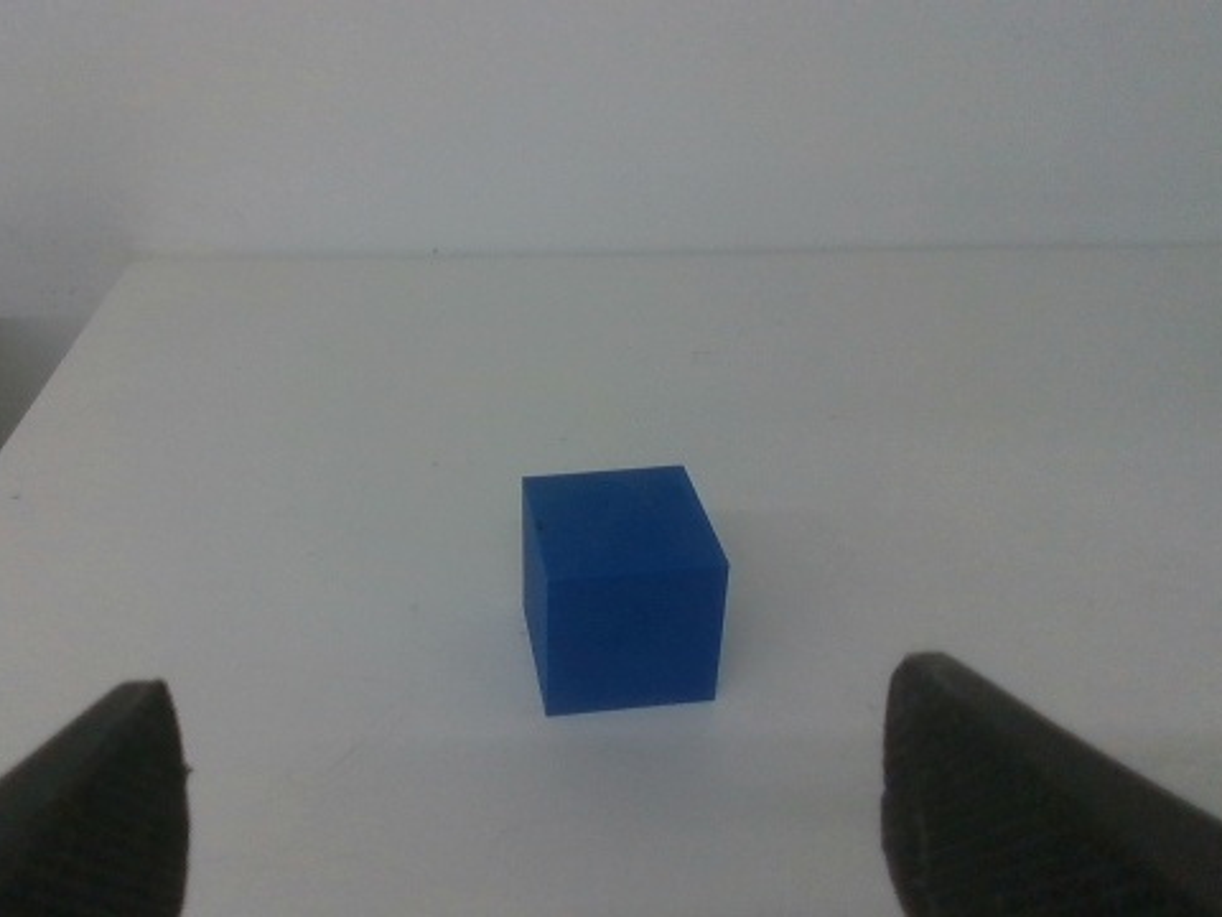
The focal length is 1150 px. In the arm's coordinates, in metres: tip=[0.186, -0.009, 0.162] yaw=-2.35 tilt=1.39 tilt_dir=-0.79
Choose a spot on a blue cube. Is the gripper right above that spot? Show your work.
Blue cube: pixel (622, 548)
Where the gripper would land: below the picture
Gap right in the picture ≈ 0.030 m
Gap up in the picture ≈ 0.170 m
Picture right, in the arm's axes = (cos(yaw), sin(yaw)) = (cos(-2.35), sin(-2.35)) = (-0.703, -0.711)
Picture up, in the arm's axes = (-sin(yaw), cos(yaw)) = (0.711, -0.703)
Move = gap right · picture right + gap up · picture up = 0.030 · (-0.703, -0.711) + 0.170 · (0.711, -0.703) = (0.100, -0.141) m
Goal = tip + move = (0.186, -0.009) + (0.100, -0.141) = (0.286, -0.150) m
Distance to move = √(0.100² + (-0.141)²) = 0.173 m
Lined up (within 0.02 m)? 0.173 ≥ 0.02, so no
